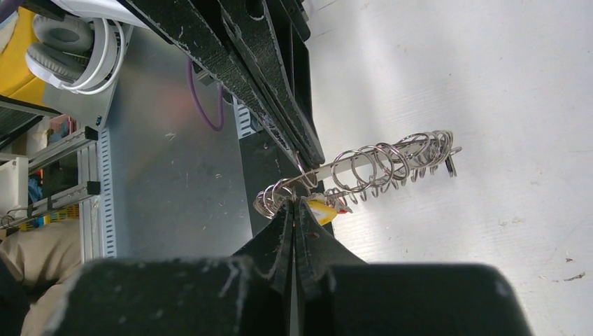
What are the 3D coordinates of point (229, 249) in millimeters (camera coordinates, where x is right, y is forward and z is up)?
(-106, 468, -122)

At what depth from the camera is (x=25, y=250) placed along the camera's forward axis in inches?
26.26

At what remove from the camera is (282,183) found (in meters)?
0.178

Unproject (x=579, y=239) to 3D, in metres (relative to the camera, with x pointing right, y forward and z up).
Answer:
(0.269, 0.286, -0.065)

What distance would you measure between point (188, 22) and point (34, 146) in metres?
3.043

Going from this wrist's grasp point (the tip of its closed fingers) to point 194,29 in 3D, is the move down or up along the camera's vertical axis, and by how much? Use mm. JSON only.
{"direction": "up", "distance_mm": 80}

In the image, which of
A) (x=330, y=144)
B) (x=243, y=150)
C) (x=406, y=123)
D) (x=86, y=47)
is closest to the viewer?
(x=406, y=123)

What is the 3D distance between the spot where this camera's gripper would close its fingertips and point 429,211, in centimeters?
25.2

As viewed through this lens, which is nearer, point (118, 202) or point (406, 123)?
point (406, 123)

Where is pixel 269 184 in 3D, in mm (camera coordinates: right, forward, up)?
(-40, 445, -20)

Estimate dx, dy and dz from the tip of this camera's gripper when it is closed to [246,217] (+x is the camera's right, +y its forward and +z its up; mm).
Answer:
(-76, 310, -53)

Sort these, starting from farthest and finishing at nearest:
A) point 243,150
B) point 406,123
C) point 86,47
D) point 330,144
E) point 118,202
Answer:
1. point 86,47
2. point 118,202
3. point 243,150
4. point 330,144
5. point 406,123

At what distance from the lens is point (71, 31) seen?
634 mm

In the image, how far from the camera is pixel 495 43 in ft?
1.094

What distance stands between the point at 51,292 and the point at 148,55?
53.2 centimetres

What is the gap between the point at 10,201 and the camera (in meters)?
0.704

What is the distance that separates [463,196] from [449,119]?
0.292 ft

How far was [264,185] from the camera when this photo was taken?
0.449m

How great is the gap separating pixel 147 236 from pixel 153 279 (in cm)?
59.4

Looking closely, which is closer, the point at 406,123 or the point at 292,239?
the point at 292,239

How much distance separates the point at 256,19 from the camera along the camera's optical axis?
133mm

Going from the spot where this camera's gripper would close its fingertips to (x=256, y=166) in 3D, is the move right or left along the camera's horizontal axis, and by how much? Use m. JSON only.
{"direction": "left", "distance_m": 0.059}

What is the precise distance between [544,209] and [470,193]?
0.216 feet

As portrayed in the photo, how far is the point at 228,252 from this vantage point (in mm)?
468

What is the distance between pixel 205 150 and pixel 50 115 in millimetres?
2430

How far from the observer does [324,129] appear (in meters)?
0.414

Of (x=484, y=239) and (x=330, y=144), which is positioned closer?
(x=484, y=239)
